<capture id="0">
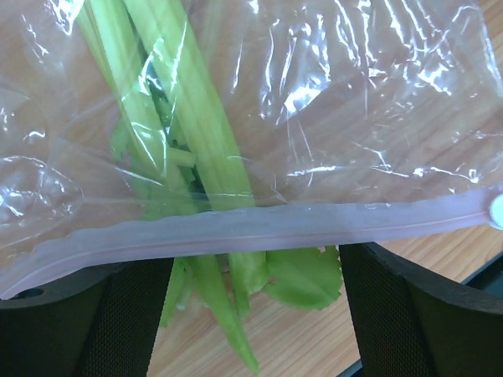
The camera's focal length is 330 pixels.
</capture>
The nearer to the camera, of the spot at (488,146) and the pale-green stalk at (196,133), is the pale-green stalk at (196,133).
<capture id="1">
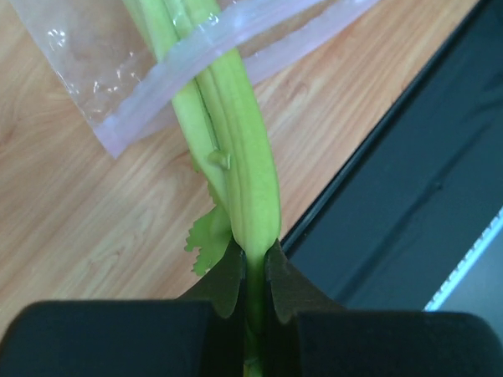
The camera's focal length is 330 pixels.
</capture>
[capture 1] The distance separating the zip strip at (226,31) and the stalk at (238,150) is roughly 4.1 cm.
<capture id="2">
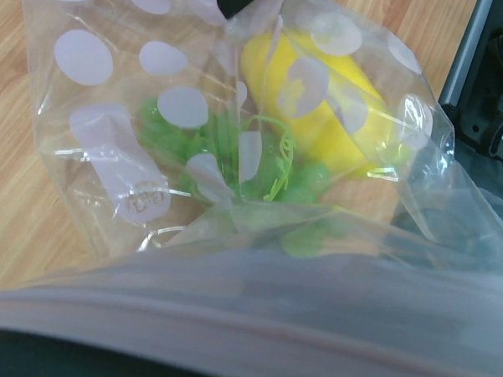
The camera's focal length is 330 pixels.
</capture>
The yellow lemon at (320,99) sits 20.0 cm from the camera.
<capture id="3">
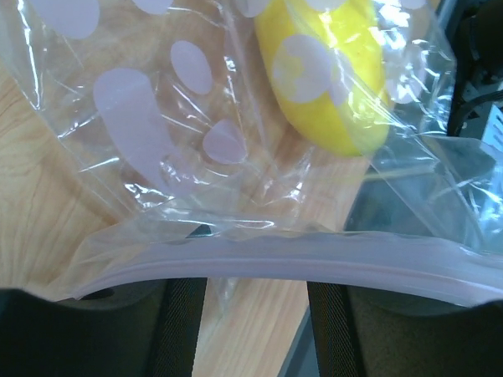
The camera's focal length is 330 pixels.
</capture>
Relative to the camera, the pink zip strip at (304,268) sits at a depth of 9.6 cm.
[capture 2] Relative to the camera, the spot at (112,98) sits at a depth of 20.5 cm.
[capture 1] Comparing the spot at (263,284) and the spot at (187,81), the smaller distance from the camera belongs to the spot at (263,284).
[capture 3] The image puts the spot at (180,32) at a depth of 17.7 cm.
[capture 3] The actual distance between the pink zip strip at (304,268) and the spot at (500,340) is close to 6.4 cm.
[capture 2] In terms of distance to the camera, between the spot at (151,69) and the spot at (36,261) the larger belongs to the spot at (151,69).
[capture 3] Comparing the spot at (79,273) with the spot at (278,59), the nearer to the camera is the spot at (79,273).
